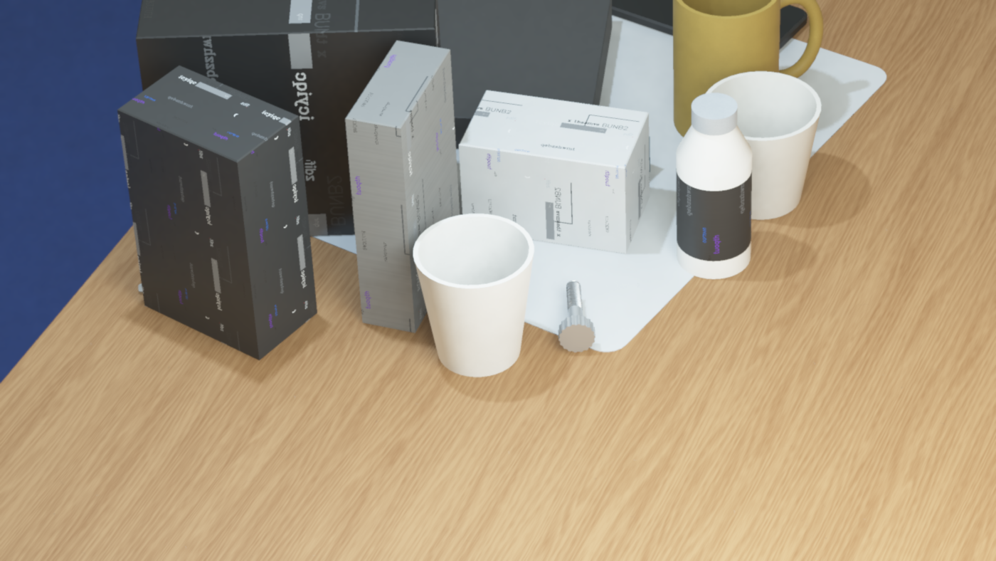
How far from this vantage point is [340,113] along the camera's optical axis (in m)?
2.097

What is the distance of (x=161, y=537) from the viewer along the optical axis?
1932mm

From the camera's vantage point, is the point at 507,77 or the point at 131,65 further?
the point at 131,65

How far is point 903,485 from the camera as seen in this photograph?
1943mm

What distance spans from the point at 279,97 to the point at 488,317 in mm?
220

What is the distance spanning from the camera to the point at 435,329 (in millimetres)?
2028

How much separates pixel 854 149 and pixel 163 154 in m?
0.512

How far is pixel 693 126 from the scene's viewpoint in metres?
2.053

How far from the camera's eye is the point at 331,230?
2.158m

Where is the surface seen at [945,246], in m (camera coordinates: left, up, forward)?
(-0.303, 0.023, 2.127)

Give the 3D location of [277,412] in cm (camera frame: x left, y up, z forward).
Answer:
(14.2, -8.5, 202.0)

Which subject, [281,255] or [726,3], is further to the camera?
[726,3]

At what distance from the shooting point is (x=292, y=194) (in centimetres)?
202.1

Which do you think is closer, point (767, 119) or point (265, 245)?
point (265, 245)

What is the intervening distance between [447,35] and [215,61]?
27.3 cm

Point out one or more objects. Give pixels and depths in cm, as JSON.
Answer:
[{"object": "cup", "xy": [475, 290], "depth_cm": 198.1}]

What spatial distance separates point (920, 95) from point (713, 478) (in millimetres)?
438

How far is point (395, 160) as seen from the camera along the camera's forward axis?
198.9cm
